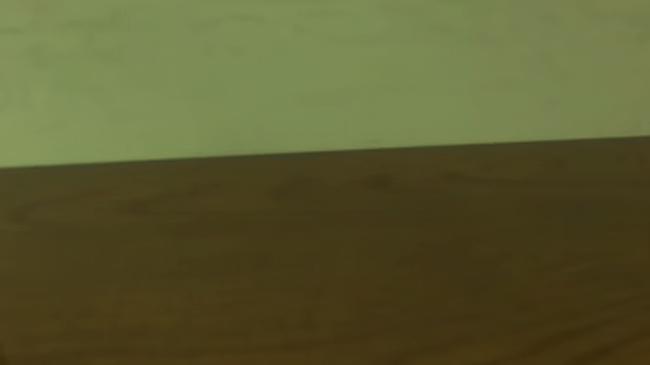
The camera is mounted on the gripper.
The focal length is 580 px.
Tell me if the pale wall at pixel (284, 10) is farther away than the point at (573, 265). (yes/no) yes
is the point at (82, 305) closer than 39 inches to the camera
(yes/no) yes
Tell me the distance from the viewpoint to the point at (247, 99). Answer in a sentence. The estimated depth of the point at (247, 99) from the camera is 23.4 inches.
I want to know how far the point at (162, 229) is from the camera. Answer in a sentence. The estimated depth of the point at (162, 229) from the camera is 19.4 inches.
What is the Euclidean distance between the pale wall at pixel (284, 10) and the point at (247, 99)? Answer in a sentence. The Euclidean distance from the pale wall at pixel (284, 10) to the point at (247, 99) measures 3.8 inches.
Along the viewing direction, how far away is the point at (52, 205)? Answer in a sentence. The range from the camera to the point at (52, 205) is 21.0 inches.
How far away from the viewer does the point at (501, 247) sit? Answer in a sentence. From the viewpoint of this photo, the point at (501, 247) is 18.0 inches away.
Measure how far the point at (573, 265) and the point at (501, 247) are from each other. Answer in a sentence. Going straight from the point at (573, 265) to the point at (501, 247) covers 2.1 inches.
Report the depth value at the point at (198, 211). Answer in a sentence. Judging by eye, the point at (198, 211) is 20.5 inches from the camera.
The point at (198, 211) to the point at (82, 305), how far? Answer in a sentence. distance from the point at (198, 211) to the point at (82, 305) is roughly 5.8 inches
